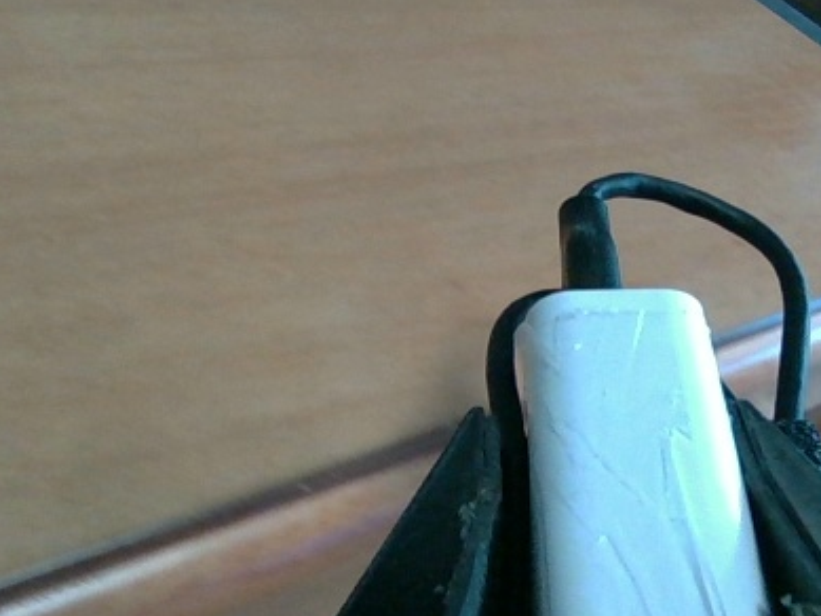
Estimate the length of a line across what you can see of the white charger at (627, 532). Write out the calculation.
Actual size ~ 2.0 cm
Edge pixels: (533, 537), (752, 526)
Size in the image = sqrt((752 - 533)**2 + (537 - 526)**2) = 219 px
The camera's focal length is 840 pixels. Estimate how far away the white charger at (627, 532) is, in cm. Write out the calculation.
Distance from the camera = focal length * actual size / size in the image = 840 * 2.0 / 219 = 7.7 cm
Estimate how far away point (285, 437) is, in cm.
16.9
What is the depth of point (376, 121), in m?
0.268
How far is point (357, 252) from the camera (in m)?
0.217
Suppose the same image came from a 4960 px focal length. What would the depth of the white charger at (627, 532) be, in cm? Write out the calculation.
Distance from the camera = focal length * actual size / size in the image = 4960 * 2.0 / 219 = 45.3 cm
